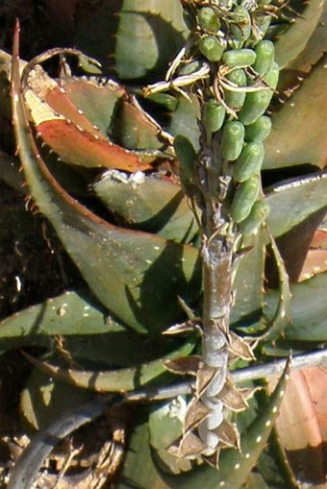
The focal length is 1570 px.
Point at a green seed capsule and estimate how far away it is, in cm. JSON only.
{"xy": [259, 98], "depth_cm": 68.7}
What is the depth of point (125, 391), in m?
0.953
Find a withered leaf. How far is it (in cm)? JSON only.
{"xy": [183, 328], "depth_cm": 82.4}
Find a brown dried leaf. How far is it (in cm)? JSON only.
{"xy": [184, 365], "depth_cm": 87.3}
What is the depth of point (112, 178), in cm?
91.8
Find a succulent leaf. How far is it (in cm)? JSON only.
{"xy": [111, 244], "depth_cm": 93.2}
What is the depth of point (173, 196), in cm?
93.5
